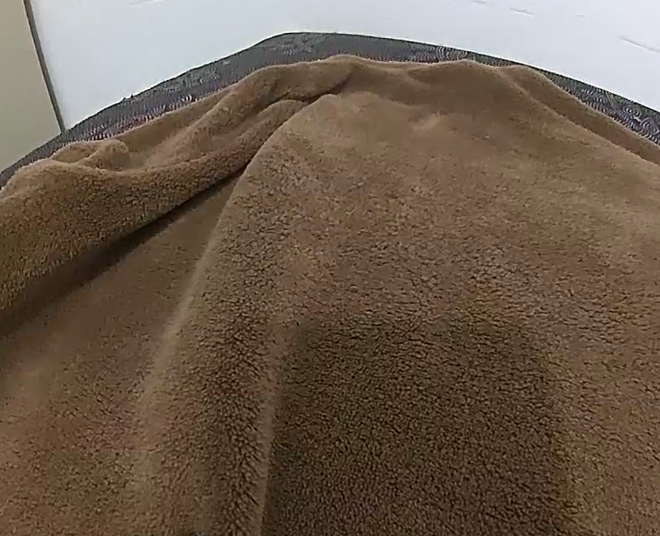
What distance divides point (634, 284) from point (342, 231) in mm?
108

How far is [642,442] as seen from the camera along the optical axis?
0.113 m

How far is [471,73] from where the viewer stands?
279mm

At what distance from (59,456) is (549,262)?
17.0cm

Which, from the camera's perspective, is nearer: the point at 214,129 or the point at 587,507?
the point at 587,507

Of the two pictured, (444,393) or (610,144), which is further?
(610,144)

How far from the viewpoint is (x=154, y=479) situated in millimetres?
113

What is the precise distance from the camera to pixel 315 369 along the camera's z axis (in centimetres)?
13.8

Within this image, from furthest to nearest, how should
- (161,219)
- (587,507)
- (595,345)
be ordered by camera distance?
1. (161,219)
2. (595,345)
3. (587,507)

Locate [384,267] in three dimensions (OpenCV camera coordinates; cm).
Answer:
(1.8, 0.0, 16.8)

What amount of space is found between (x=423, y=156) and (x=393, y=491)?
158 millimetres

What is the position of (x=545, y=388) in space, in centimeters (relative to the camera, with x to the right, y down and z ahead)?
(6.0, 3.2, 12.8)

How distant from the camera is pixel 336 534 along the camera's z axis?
0.336 feet

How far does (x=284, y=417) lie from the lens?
12.6 cm

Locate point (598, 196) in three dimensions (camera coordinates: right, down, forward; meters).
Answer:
(0.117, -0.037, 0.203)

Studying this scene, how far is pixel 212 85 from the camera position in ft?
1.313

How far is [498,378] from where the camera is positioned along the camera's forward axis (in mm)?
132

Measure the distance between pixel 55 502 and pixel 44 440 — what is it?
2.2cm

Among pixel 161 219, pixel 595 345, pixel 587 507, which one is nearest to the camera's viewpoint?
pixel 587 507

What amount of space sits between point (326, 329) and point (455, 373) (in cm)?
3.9

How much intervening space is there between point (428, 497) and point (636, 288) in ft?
0.370

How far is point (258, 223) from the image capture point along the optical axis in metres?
0.177
